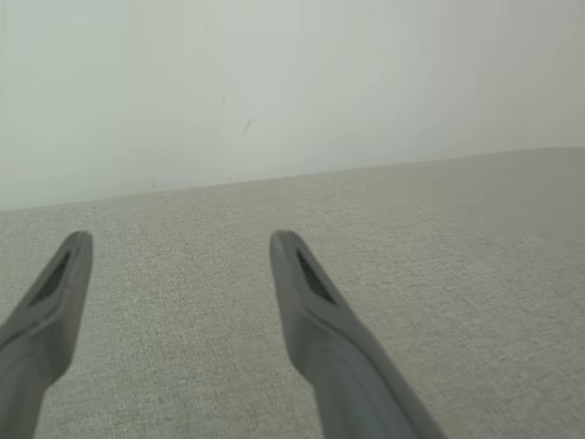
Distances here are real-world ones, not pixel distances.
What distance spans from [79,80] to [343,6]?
0.31 metres

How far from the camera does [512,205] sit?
1.346 feet

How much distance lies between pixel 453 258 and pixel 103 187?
1.191 ft

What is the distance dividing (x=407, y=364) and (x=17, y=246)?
0.23m

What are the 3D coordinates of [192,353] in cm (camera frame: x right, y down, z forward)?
(-4.6, 6.2, 20.6)

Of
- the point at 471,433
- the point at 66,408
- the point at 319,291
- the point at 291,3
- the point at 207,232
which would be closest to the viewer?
the point at 319,291

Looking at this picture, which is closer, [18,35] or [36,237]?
[36,237]

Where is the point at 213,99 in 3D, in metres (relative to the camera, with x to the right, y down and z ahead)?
(-0.089, -0.138, 0.508)

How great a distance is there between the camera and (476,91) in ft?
2.25

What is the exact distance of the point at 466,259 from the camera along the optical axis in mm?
318

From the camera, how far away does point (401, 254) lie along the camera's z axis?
312mm

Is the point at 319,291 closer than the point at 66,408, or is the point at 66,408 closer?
the point at 319,291

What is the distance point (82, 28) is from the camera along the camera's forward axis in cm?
40.5

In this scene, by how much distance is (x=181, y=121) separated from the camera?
0.50 m

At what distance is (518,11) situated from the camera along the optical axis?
656 millimetres

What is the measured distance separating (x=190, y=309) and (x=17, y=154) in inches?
12.87

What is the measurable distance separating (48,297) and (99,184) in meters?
0.45

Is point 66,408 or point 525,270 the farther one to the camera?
point 525,270

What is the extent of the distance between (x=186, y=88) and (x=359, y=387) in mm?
463

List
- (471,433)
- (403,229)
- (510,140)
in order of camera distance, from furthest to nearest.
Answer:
(510,140), (403,229), (471,433)

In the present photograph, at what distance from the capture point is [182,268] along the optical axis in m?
0.26

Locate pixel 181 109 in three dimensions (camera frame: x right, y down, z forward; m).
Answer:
(-0.124, -0.126, 0.493)

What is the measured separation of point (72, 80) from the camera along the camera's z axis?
42.1 centimetres
